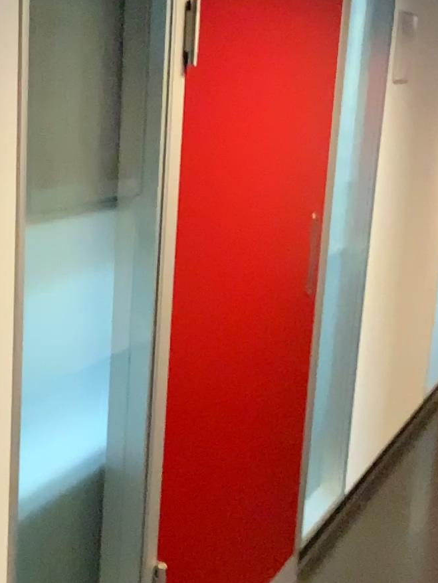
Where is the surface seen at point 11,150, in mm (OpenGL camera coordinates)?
(-292, 200, -1524)

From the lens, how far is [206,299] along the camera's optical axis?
227 cm

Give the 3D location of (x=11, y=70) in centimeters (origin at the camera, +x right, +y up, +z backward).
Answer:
(-29, 31, -150)

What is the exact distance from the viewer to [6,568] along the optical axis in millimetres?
1657

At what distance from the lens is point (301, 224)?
9.14ft

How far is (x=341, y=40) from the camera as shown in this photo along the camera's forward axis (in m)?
2.87

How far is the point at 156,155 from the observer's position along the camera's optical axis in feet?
6.41

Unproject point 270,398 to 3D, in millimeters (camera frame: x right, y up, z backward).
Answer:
(137, -282, -2761)

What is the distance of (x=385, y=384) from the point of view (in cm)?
398

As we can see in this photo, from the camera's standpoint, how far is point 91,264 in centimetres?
199

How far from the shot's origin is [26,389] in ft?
5.58

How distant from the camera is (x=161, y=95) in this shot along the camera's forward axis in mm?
1932
